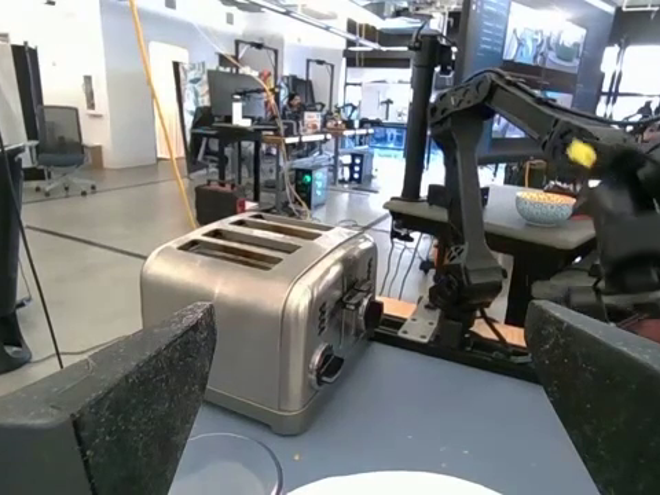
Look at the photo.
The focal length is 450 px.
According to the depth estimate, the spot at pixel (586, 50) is one hundred twenty-five centimetres from the camera.
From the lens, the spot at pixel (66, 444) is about six centimetres away.
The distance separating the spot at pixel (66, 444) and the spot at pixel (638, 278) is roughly forty-eight centimetres.
